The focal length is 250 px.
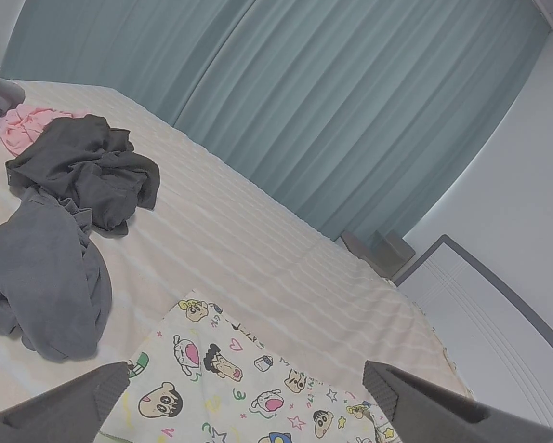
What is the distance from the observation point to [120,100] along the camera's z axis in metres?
0.984

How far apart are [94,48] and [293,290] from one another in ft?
6.245

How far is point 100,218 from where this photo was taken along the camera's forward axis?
0.320 meters

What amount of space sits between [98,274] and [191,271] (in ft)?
0.618

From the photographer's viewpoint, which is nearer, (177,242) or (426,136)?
(177,242)

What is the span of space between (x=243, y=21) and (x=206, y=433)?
1670mm

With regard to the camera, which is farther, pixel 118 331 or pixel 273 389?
pixel 273 389

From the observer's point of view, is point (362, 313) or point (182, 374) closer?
point (182, 374)

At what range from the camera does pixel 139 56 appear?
4.087 feet

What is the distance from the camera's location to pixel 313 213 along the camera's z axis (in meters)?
1.654

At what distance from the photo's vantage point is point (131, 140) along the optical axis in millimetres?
692

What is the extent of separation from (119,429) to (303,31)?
168.6 centimetres

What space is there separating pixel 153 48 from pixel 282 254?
4.757 ft

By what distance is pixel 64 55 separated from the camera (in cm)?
119.7

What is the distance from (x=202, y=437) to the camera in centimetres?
18.9

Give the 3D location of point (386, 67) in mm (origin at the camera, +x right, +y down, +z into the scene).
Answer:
(658, -906, 1305)

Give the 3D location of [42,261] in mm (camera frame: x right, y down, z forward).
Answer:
(-216, 34, 170)

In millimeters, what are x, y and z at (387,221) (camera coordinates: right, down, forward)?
(778, -11, 1704)

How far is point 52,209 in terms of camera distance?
207 mm

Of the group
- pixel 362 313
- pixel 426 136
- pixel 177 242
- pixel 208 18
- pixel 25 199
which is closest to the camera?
pixel 25 199

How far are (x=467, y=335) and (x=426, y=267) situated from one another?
1.649 feet

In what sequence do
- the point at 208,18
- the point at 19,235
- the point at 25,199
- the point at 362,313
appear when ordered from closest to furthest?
1. the point at 19,235
2. the point at 25,199
3. the point at 362,313
4. the point at 208,18

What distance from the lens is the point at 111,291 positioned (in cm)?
25.2
